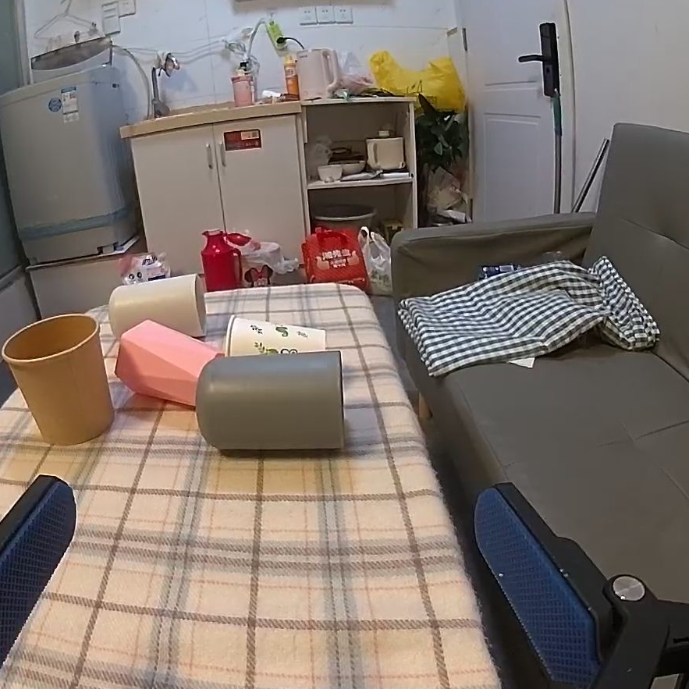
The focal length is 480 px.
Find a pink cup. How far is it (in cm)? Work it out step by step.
Location: (163, 362)
Opposite edges: (150, 398), (176, 331)
Apparent size = sqrt((176 - 150)^2 + (398 - 331)^2) = 72 px
Actual size: about 6.4 cm
Depth = focal length * actual size / apparent size = 480 * 6.4 / 72 = 42.7 cm
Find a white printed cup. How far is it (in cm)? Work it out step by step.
Location: (275, 336)
Opposite edges: (225, 336), (325, 336)
Apparent size = 325 - 225 = 100 px
Actual size: about 8.3 cm
Depth = focal length * actual size / apparent size = 480 * 8.3 / 100 = 39.8 cm
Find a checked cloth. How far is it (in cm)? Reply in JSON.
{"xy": [528, 311], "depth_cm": 85.6}
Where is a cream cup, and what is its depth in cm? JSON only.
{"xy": [158, 305], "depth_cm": 50.2}
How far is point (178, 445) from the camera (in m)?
0.369
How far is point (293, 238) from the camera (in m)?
1.995
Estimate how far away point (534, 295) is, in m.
0.895
